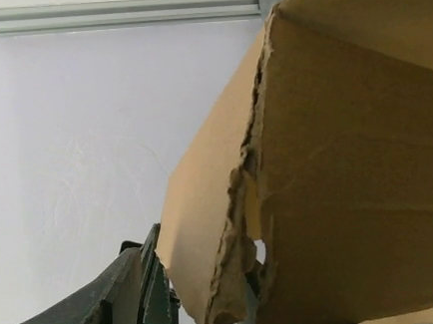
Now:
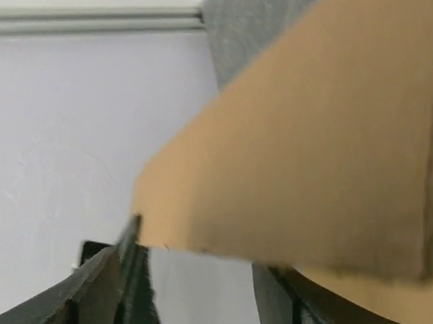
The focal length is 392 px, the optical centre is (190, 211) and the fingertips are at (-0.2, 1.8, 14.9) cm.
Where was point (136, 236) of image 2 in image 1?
[154, 243]
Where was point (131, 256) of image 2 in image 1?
[148, 261]
